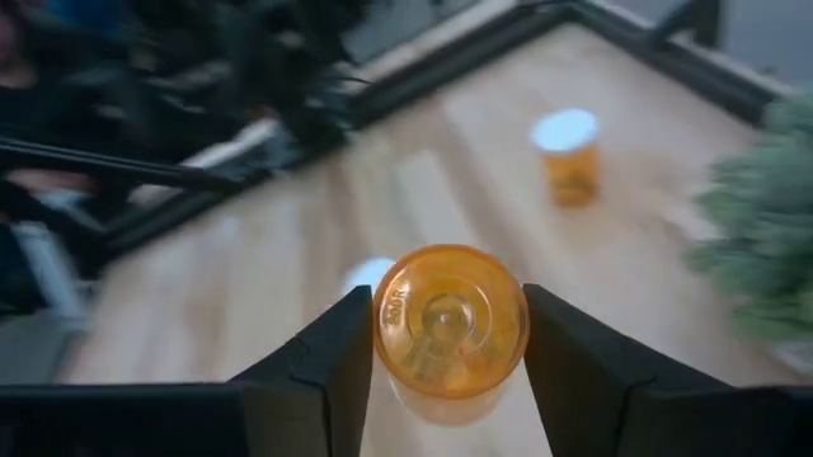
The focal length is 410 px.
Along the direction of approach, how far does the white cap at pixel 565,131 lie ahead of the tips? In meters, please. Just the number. 0.208
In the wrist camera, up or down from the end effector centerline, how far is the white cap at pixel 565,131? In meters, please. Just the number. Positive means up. 0.020
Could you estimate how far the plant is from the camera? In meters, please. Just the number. 0.166
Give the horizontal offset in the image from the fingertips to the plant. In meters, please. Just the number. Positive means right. 0.129
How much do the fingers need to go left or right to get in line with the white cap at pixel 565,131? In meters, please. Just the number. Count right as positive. 0.102
